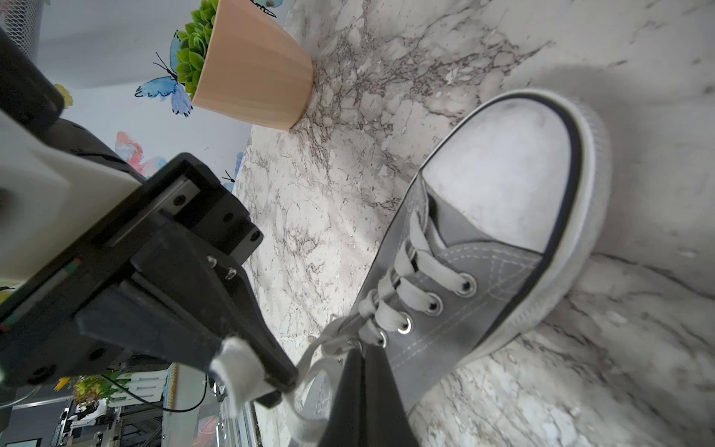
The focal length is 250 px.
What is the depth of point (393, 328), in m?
0.118
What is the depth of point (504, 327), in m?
0.106
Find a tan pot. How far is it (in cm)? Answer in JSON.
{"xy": [254, 86], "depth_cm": 29.6}
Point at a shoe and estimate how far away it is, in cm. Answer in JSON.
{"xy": [488, 244], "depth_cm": 9.8}
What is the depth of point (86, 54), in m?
0.437
